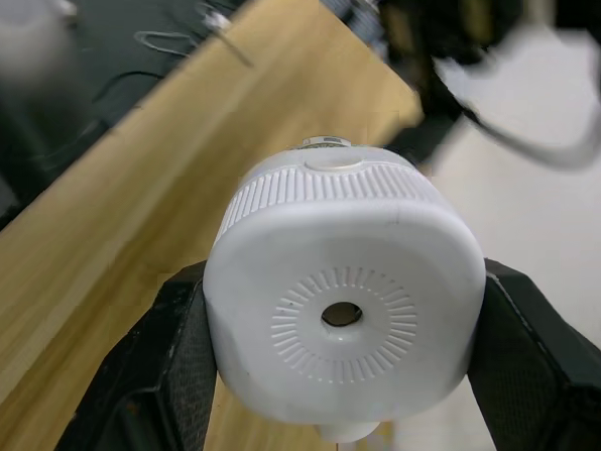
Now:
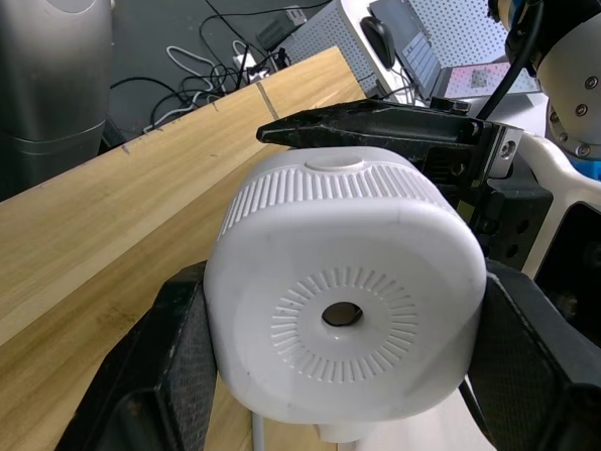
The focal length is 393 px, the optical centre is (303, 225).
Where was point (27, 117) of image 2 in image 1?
[30, 136]
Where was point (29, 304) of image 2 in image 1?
[81, 278]
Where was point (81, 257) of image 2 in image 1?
[109, 233]
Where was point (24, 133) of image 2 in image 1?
[33, 151]
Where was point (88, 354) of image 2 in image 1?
[141, 307]
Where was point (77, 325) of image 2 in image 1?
[124, 286]
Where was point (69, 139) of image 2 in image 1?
[73, 146]
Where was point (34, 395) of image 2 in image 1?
[110, 344]
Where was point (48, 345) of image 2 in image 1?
[107, 306]
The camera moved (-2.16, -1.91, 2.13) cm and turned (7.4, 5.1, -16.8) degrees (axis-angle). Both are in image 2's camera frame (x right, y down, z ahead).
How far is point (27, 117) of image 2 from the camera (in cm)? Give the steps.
Same point in image 1: (30, 136)
Lens distortion: too large to triangulate
Depth ≈ 30.0 cm
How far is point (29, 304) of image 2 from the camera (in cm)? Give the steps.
Same point in image 1: (81, 278)
Lens distortion: small
With the camera's turn undone = (81, 278) rotated by (-7.4, -5.1, 16.8) degrees = (15, 257)
Parallax in y = 257 - 304 = -47 px
Pixels from centre = 257 - 225 = 32 px
Depth = (focal length · move down - pixels from centre · move ahead) / parallax = (393 · (-1.91) - 32 · 2.13) / (-47) = (-750.63 - 68.16) / (-47) = -818.79 / (-47) = 17.4 cm
